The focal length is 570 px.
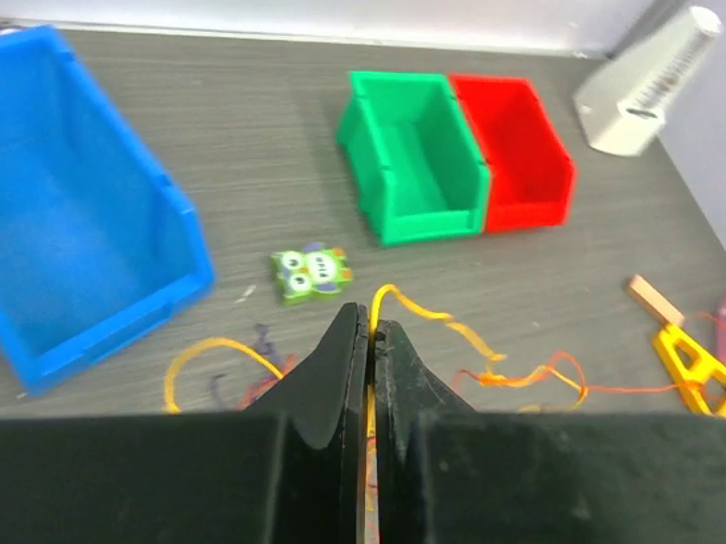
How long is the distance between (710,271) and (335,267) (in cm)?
54.1

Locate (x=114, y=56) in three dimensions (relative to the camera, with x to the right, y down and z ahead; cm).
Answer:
(-26.2, -22.9, 60.8)

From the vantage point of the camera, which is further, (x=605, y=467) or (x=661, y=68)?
(x=661, y=68)

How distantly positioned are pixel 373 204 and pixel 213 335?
0.207 metres

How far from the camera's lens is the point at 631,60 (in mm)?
747

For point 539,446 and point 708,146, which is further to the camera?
point 708,146

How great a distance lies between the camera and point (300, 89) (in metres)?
0.672

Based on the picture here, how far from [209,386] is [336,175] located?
0.875 feet

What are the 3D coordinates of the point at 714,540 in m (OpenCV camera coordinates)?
(0.019, 0.014, 0.030)

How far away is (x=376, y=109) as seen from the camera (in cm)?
64.6

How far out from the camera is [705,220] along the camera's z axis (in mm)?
807

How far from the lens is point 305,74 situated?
26.95 inches

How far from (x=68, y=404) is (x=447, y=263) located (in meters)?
0.379

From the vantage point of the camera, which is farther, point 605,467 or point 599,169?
point 599,169

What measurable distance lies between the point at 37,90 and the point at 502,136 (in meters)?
0.512

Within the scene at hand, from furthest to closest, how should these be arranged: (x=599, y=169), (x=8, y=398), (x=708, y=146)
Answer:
(x=708, y=146), (x=599, y=169), (x=8, y=398)

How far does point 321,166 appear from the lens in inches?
24.74

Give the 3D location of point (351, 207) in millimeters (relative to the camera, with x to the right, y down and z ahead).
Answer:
(-12, -69, 616)

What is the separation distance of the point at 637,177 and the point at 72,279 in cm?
72.5

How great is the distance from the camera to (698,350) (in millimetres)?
661

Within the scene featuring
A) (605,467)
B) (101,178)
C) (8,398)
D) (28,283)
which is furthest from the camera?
(101,178)

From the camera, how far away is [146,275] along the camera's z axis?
507 mm

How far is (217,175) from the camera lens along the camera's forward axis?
0.581m
